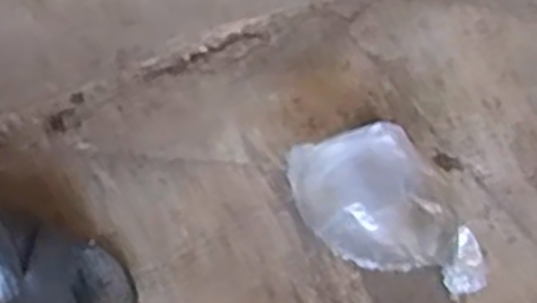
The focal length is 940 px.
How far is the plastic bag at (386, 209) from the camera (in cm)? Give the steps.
Edges: (357, 127), (455, 298)
Actual size: about 14.2 cm
Size in the image = sqrt((455 - 357)^2 + (298 - 127)^2) = 197 px
Depth = focal length * actual size / size in the image = 940 * 14.2 / 197 = 67.8 cm
